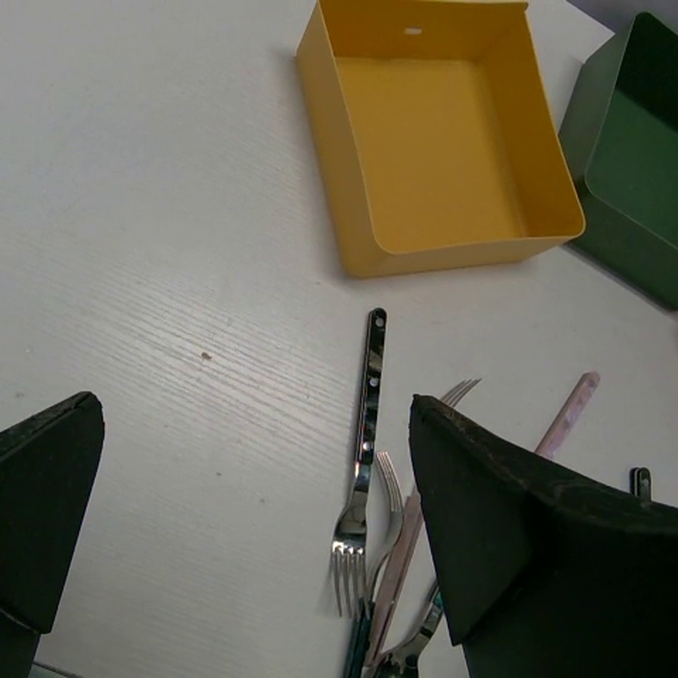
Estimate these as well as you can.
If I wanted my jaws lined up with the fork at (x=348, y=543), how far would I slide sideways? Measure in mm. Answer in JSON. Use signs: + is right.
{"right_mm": 56}

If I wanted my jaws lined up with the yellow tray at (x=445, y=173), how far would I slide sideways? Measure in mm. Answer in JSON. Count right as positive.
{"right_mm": 148}

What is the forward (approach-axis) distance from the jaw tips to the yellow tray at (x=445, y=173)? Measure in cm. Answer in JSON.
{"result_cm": 32.4}

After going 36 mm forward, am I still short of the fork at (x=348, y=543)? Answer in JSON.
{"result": true}

